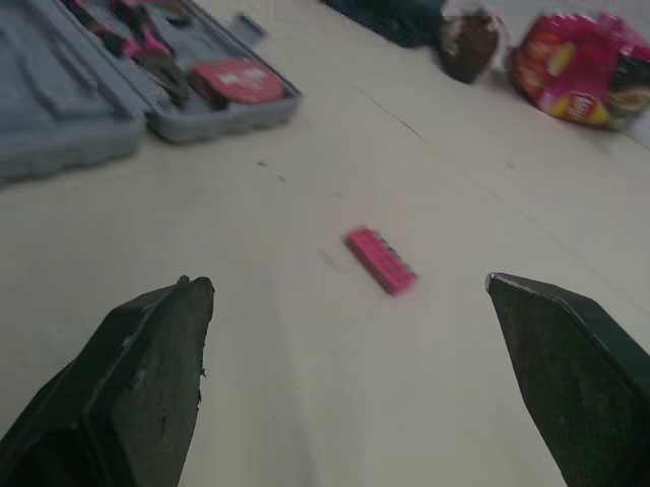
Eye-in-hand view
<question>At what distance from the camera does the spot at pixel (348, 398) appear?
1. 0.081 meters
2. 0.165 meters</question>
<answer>2</answer>
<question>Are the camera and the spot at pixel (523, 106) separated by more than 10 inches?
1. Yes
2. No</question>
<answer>1</answer>
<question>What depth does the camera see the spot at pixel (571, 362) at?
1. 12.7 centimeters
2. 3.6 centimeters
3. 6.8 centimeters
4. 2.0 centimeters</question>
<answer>3</answer>
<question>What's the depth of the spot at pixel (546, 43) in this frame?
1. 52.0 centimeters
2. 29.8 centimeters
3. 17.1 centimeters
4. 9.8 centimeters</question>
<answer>1</answer>
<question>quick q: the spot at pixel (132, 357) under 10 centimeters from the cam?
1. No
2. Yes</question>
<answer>2</answer>
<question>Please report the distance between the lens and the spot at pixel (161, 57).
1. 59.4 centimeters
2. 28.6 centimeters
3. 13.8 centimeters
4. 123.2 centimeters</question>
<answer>2</answer>
